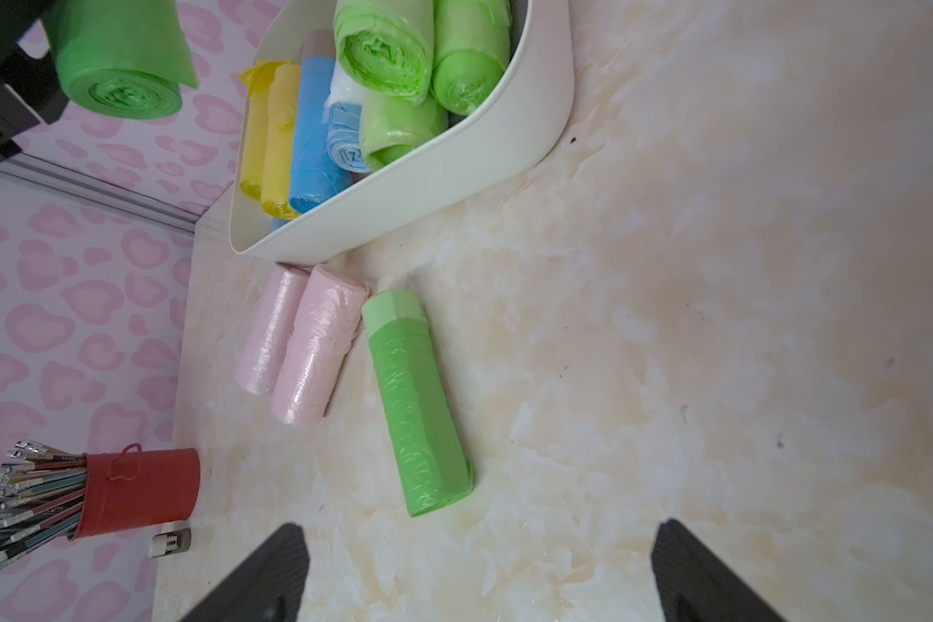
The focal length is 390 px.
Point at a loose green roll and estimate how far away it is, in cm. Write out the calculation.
Position in the image: (417, 407)
Opposite edges: (392, 289), (443, 506)
Apparent span = √((443 − 392)² + (506 − 289)²) = 223 px
Actual span ≈ 14.7 cm
Depth = focal length × actual span ÷ apparent span = 390 × 14.7 ÷ 223 = 25.7 cm
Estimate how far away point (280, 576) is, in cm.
8.4
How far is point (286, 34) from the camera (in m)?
0.433
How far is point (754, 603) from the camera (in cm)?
6.8
